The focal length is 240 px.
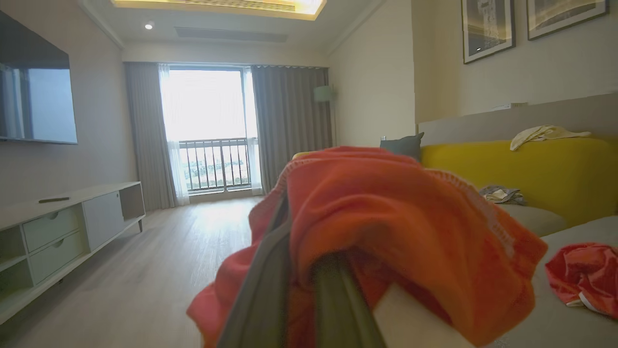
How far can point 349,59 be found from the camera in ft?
10.843

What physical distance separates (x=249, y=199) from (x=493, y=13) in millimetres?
3294

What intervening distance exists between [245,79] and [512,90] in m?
3.172

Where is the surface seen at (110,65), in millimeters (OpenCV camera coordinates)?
(-2232, -1161, 2595)

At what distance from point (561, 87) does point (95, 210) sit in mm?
3044

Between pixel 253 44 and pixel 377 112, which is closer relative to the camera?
pixel 377 112

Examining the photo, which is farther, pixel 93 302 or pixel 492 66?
pixel 492 66

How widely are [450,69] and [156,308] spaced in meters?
2.769

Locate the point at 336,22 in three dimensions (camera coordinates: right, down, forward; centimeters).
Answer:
(37.5, -189.3, 307.4)

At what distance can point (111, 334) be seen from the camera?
91.0 centimetres

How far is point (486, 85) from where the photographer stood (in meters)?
1.858

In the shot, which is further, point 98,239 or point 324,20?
point 324,20

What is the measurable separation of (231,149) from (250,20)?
1.767 metres

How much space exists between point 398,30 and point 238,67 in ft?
7.451

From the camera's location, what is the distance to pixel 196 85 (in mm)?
3402

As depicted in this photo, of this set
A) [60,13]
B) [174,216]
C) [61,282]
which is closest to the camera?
[61,282]

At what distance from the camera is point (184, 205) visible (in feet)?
10.807

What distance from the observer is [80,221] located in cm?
131.3

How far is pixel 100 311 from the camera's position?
106.2 centimetres

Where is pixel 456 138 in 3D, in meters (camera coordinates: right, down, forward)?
(1.159, -0.222, 1.827)

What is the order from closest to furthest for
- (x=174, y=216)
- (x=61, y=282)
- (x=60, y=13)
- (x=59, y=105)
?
1. (x=61, y=282)
2. (x=59, y=105)
3. (x=60, y=13)
4. (x=174, y=216)

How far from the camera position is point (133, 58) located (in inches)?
117.43

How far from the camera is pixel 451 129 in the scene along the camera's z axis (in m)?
1.862
